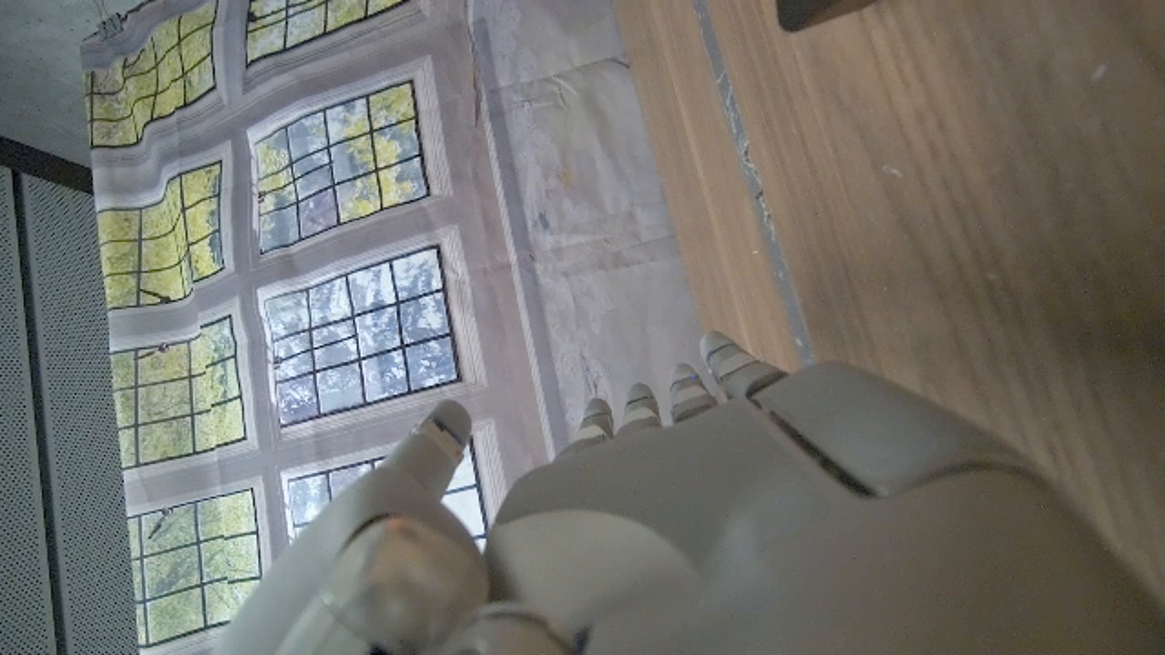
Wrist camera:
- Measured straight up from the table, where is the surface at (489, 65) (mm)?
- 181 mm.
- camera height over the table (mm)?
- 99 mm.
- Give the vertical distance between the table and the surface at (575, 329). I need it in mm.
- 149 mm.
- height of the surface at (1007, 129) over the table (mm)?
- 0 mm.
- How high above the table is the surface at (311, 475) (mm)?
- 541 mm.
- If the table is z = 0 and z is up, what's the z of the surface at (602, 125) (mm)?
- 51 mm.
